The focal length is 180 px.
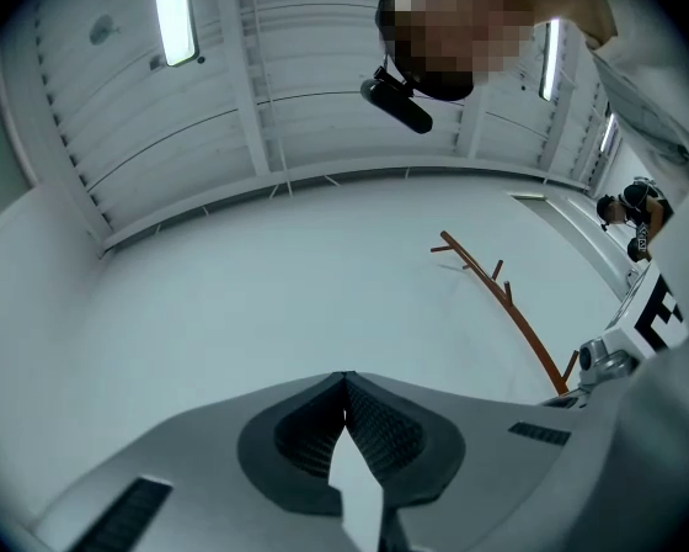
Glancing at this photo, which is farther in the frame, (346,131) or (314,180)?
(314,180)

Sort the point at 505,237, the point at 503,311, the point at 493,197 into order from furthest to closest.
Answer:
the point at 493,197
the point at 505,237
the point at 503,311

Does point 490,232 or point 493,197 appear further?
point 493,197

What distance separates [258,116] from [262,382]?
1617mm

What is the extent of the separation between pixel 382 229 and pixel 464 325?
25.16 inches

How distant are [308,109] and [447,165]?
1334mm

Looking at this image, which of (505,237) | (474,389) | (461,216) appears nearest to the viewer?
(474,389)

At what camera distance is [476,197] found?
4.178 feet

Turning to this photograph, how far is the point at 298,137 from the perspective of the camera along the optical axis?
1.28m

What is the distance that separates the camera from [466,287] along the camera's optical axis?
0.70 m

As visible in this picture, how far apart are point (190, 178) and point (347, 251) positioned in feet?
5.14

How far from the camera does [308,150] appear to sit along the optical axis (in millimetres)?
1378

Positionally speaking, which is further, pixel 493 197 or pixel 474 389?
pixel 493 197

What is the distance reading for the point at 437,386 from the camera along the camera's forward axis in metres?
0.47

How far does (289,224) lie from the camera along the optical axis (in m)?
1.11

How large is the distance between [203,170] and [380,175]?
5.134 feet

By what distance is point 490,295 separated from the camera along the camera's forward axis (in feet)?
2.18

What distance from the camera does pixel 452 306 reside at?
65.0cm

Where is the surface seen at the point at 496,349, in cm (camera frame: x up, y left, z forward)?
(-25.1, -53.0, 51.7)

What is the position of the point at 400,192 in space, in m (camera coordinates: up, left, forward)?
(0.633, -0.425, 1.321)

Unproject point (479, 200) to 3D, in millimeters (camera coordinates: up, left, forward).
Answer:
(607, -1069, 1241)

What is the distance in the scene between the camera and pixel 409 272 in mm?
779

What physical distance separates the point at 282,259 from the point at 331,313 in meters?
0.41
